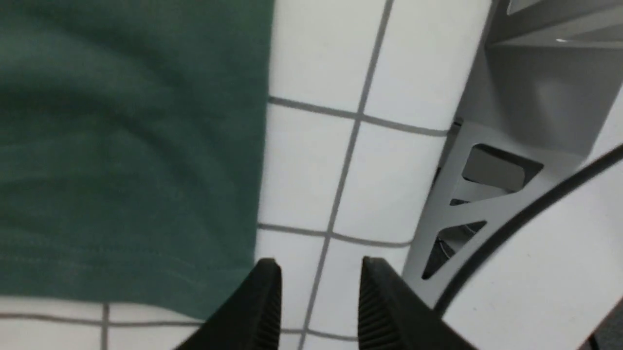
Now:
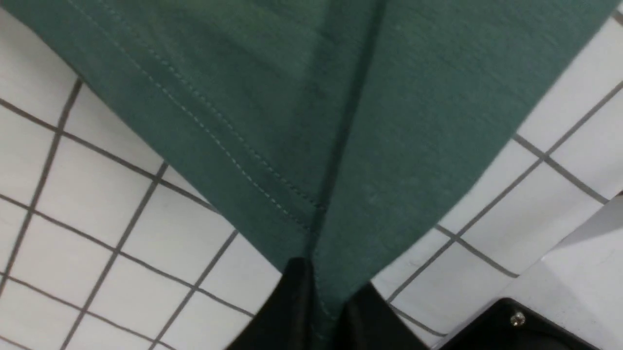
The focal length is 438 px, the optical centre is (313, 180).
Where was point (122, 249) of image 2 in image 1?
out of view
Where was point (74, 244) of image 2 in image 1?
out of view
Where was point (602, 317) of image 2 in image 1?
out of view
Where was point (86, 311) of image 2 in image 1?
out of view
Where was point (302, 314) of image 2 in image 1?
on the gripper
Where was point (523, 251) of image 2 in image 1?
out of view
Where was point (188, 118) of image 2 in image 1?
out of view
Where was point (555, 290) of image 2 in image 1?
out of view
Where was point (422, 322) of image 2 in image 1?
out of view
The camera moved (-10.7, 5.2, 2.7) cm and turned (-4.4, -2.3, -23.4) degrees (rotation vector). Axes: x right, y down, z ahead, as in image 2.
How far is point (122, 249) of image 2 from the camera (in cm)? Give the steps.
Same point in image 1: out of view, so can't triangulate
Depth by eye ≈ 19.7 cm
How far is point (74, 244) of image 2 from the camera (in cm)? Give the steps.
Same point in image 1: out of view, so can't triangulate
Depth by eye ≈ 19.7 cm
